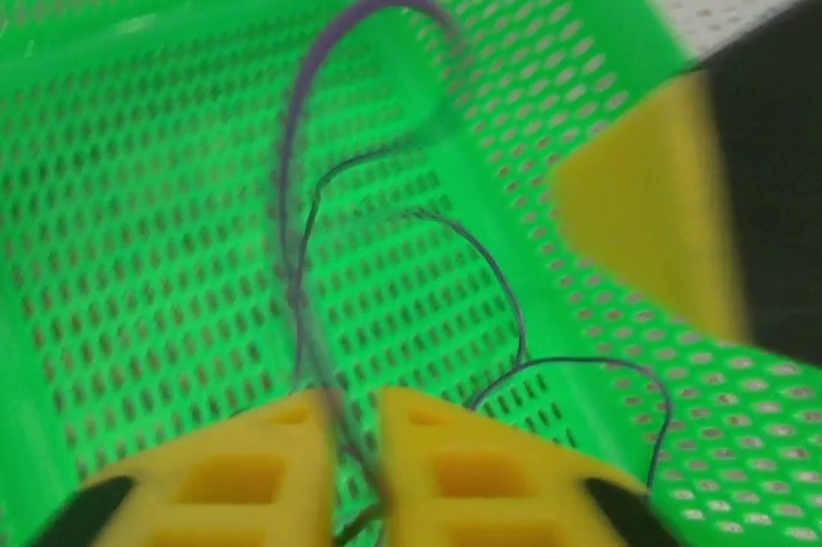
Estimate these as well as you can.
Q: If the green basket at column 93, row 14 were pushed sideways toward the image's middle, would it go right or left?
A: right
Q: Would the test x > width / 2 evaluate to true for the green basket at column 93, row 14?
A: no
